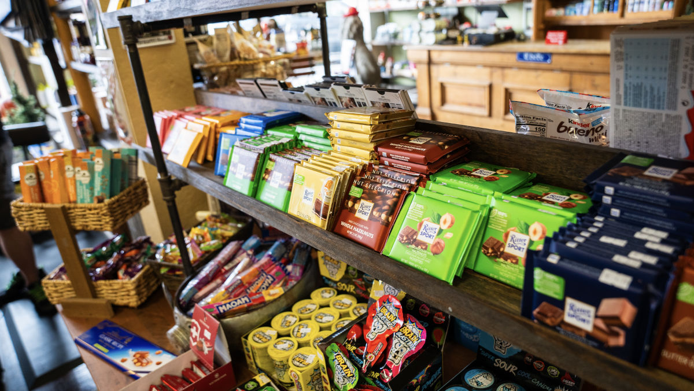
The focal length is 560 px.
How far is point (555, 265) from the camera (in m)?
0.409
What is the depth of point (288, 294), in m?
0.777
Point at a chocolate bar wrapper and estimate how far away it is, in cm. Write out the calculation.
Position in the image: (593, 305)
Endpoints: (525, 272), (650, 332)
Apparent span = sqrt((650 - 525)^2 + (332 - 272)^2) = 139 px
Physical span: about 9.9 cm
Depth = focal length * physical span / apparent span = 560 * 9.9 / 139 = 39.9 cm
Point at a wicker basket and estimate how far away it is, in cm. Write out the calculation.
Position in the image: (85, 211)
Endpoints: (16, 220), (148, 202)
Apparent span = sqrt((148 - 16)^2 + (220 - 202)^2) = 133 px
Physical span: about 21.7 cm
Depth = focal length * physical span / apparent span = 560 * 21.7 / 133 = 91.4 cm
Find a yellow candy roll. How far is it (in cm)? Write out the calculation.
Position in the image: (282, 357)
Endpoints: (282, 384), (283, 336)
Apparent span = sqrt((283 - 282)^2 + (384 - 336)^2) = 48 px
Physical span: about 6.0 cm
Depth = focal length * physical span / apparent span = 560 * 6.0 / 48 = 70.0 cm
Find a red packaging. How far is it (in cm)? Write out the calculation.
Position in the image: (420, 146)
Endpoints: (376, 150), (469, 141)
Apparent span = sqrt((469 - 376)^2 + (150 - 141)^2) = 93 px
Physical span: about 10.0 cm
Depth = focal length * physical span / apparent span = 560 * 10.0 / 93 = 60.2 cm
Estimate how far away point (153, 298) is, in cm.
98.6
